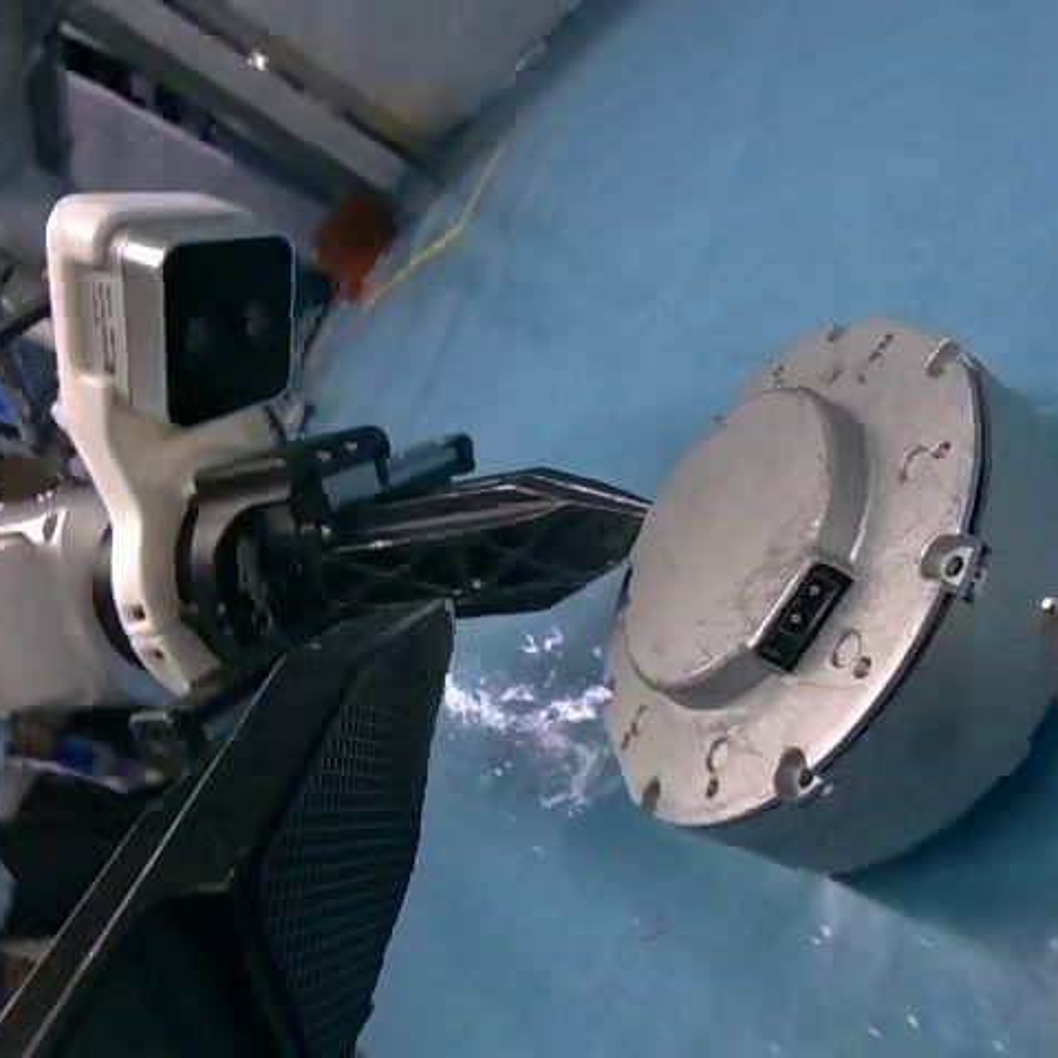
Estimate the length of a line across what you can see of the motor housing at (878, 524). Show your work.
Physical size ≈ 8.4 cm
Opposite edges: (762, 853), (944, 338)
Size in the image = √((944 - 762)² + (853 - 338)²) = 546 px
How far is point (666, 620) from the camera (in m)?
0.150
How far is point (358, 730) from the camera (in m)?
0.074
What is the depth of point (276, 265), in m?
0.206
